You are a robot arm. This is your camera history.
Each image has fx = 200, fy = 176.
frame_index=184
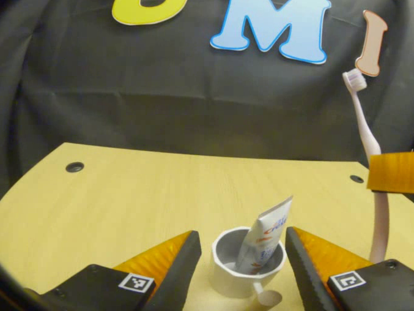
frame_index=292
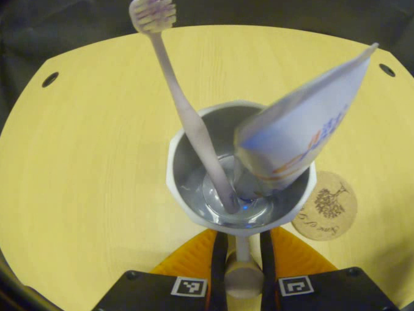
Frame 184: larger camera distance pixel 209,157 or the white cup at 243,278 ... pixel 209,157
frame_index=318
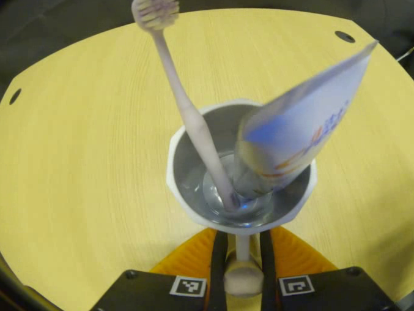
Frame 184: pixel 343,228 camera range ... 33.1 cm
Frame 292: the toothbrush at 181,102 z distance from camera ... 9.9 cm
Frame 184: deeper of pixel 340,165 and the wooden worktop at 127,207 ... pixel 340,165
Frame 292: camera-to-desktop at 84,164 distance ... 24.7 cm
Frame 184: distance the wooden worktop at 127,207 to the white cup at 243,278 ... 27.5 cm
